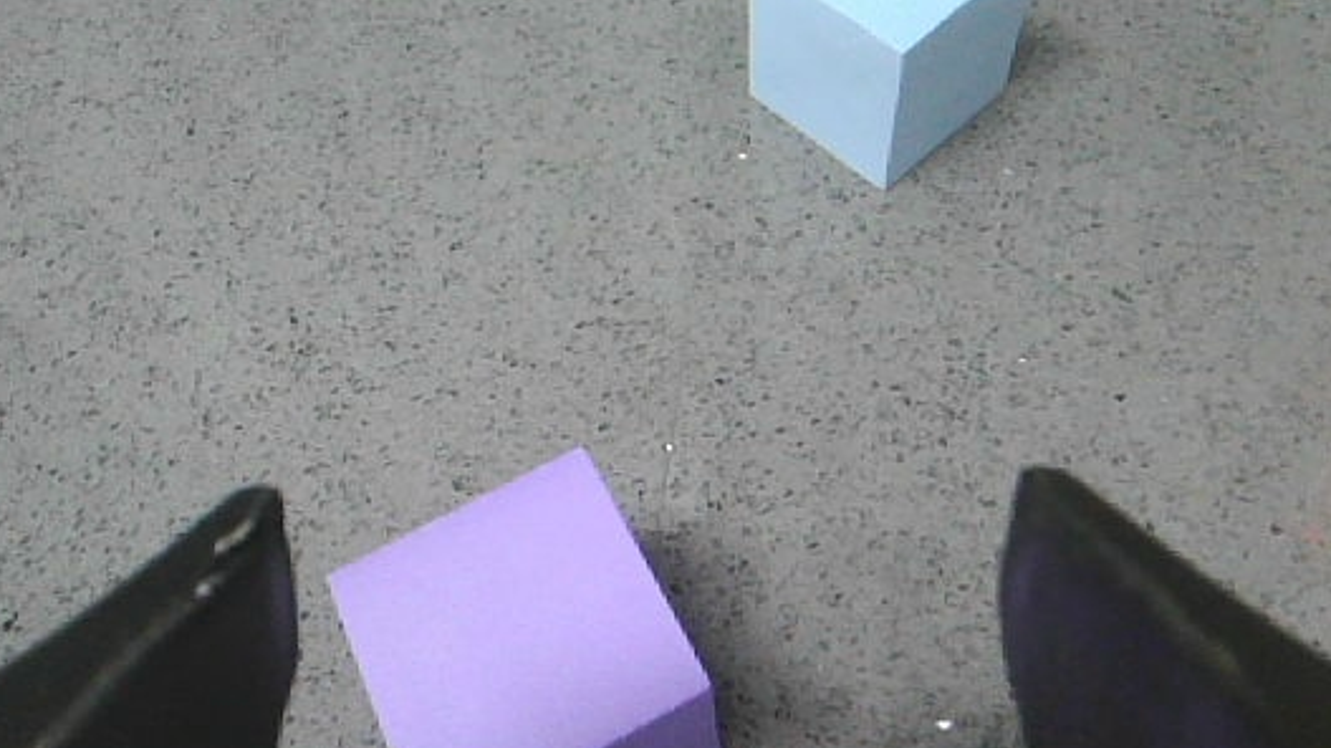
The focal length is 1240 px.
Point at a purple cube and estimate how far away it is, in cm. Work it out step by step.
Position in the image: (534, 675)
Edges: (386, 745), (669, 604)
Size in the image = √((669 - 386)² + (745 - 604)²) = 316 px
Physical size ≈ 6.1 cm
Depth = focal length · physical size / size in the image = 1240 · 6.1 / 316 = 23.9 cm
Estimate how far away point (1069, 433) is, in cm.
33.5
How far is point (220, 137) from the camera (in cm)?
42.2
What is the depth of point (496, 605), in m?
0.258
